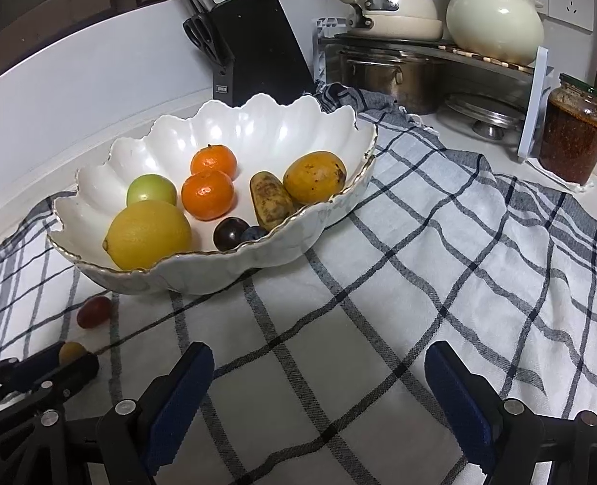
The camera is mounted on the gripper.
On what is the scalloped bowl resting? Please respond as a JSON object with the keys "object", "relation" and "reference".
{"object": "scalloped bowl", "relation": "on", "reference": "checked cloth"}
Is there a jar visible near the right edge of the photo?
Yes, a jar is visible near the right edge of the photo.
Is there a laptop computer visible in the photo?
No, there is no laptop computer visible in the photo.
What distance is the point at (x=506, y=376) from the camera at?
131 mm
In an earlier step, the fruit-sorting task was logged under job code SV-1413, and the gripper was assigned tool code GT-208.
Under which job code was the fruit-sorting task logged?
The fruit-sorting task was logged under job code SV-1413.
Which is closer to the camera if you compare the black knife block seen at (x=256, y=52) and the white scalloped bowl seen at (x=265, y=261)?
the white scalloped bowl
